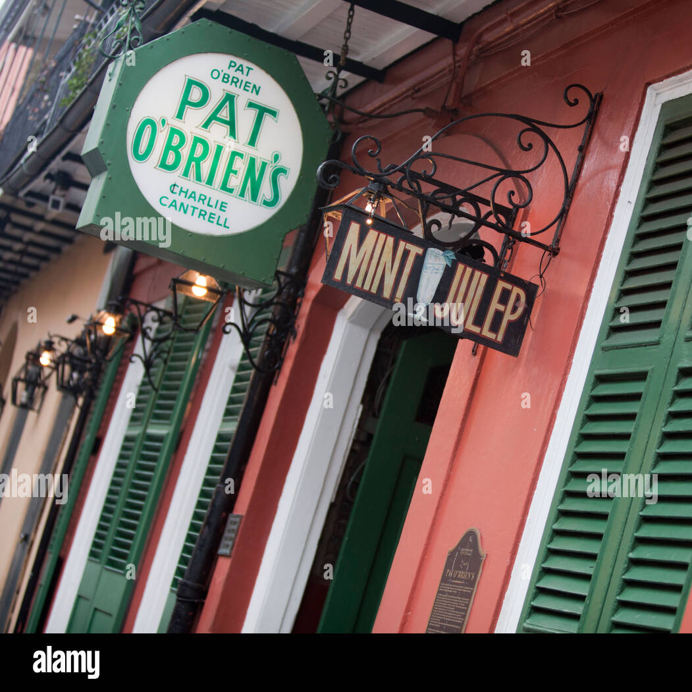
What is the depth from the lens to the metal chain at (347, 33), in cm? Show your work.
Edges: (352, 3), (340, 70)
Actual span across the view ≈ 37.6 cm
Span in pixels = √((352 - 340)² + (70 - 3)²) = 68 px
Focal length ≈ 1160 px
Depth = focal length · actual span / span in pixels = 1160 · 37.6 / 68 = 641.4 cm
